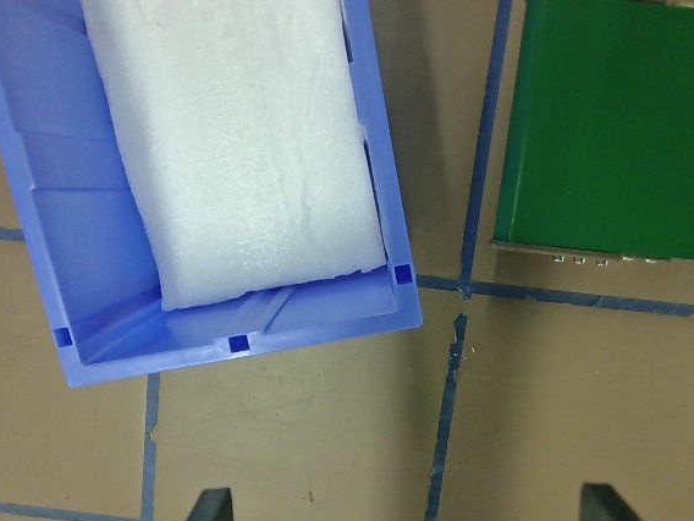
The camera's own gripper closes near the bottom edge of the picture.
How far across, left or right, is the white foam at pixel <230, 97> from the jaws?
1) left 102 mm
2) right 102 mm
Answer: 1)
Along the tool's up/down axis, how far is the white foam at pixel <230, 97> from the gripper's pointing line?
1) up 167 mm
2) down 167 mm
Answer: 1)
gripper pushed 500 mm where it points... still short of the white foam at pixel <230, 97>?
1) No
2) Yes
Answer: 1)
